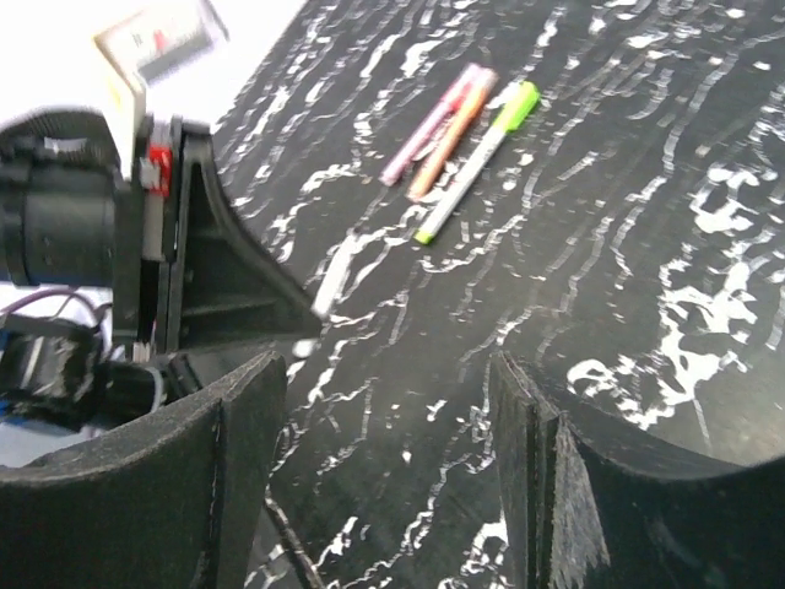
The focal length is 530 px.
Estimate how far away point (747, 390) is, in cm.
25.0
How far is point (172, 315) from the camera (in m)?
0.24
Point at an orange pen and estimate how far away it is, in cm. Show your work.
Pixel: (463, 119)
Edge pixels: (413, 199), (492, 70)
Span in the image = √((492 - 413)² + (199 - 70)²) = 151 px
Actual span ≈ 12.0 cm
Distance = focal length · actual span / span in the image = 530 · 12.0 / 151 = 42.1 cm
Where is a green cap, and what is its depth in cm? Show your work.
Pixel: (520, 103)
Edge pixels: (503, 128), (534, 86)
Span in the image = √((534 - 503)² + (128 - 86)²) = 52 px
Actual span ≈ 3.7 cm
Distance = focal length · actual span / span in the image = 530 · 3.7 / 52 = 37.7 cm
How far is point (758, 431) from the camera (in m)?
0.24
